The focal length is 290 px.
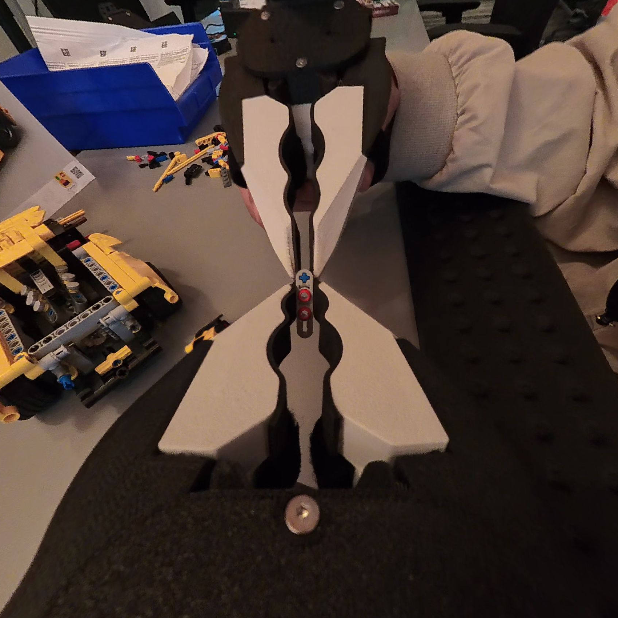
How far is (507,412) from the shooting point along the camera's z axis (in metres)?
0.157

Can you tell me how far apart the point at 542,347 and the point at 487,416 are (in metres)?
0.057

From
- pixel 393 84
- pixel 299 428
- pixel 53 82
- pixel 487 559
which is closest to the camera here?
pixel 487 559

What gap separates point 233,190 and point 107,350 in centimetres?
23.5

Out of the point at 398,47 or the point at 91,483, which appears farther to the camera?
the point at 398,47

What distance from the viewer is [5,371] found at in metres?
0.166

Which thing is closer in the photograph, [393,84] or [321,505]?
[321,505]

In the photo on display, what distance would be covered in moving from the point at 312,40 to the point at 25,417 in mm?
287

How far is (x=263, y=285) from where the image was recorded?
0.259 meters

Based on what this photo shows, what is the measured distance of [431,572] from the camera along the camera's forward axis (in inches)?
1.70

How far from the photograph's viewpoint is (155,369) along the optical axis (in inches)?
8.64

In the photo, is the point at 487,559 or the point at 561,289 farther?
the point at 561,289

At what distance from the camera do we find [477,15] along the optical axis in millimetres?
2463

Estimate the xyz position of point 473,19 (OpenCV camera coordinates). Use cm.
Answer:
(127.6, -225.4, 230.9)

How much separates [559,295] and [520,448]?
0.108m

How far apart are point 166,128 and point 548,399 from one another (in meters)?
0.536

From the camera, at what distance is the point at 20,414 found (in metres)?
0.186

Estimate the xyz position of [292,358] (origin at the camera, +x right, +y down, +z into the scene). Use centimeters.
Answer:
(-1.3, 3.7, 21.4)

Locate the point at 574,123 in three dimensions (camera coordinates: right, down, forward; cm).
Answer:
(18.7, -13.1, 20.9)

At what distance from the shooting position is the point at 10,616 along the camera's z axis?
1.65 inches

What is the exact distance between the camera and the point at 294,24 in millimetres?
160

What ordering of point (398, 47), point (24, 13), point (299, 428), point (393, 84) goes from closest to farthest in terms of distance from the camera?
point (299, 428)
point (393, 84)
point (398, 47)
point (24, 13)

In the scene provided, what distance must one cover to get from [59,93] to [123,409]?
46.6 cm
